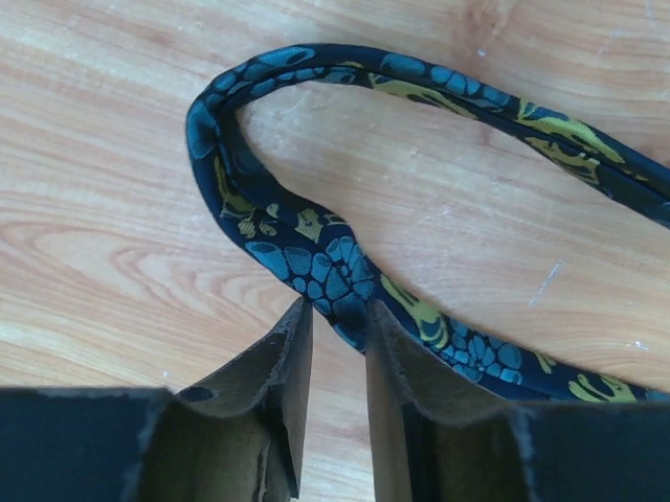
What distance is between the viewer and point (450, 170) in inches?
6.44

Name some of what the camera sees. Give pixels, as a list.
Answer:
- tie (310, 251)

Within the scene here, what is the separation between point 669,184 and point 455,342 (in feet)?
0.308

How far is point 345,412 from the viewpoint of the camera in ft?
0.664

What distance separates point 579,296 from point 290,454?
5.66 inches

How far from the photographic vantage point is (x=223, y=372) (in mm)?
87

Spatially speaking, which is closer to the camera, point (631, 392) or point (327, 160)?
point (327, 160)

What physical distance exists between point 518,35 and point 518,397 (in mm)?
133

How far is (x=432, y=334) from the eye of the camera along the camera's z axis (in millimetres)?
174

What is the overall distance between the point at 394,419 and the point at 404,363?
0.014 m

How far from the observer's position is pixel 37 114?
15.7 centimetres

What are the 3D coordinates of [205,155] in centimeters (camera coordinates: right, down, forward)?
(-4.4, -3.2, 15.4)

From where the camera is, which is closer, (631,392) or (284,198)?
(284,198)

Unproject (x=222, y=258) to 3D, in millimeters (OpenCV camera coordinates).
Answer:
(-44, 3, 176)

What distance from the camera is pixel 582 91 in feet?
0.503

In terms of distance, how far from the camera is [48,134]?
0.524 feet

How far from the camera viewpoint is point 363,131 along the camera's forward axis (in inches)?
6.25
